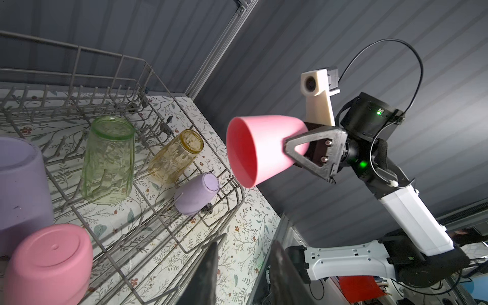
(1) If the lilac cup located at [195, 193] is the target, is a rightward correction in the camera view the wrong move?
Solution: yes
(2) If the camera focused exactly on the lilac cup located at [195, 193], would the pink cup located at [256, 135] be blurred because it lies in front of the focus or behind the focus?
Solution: in front of the focus
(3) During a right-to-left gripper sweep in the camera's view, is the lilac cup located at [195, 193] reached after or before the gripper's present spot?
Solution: after
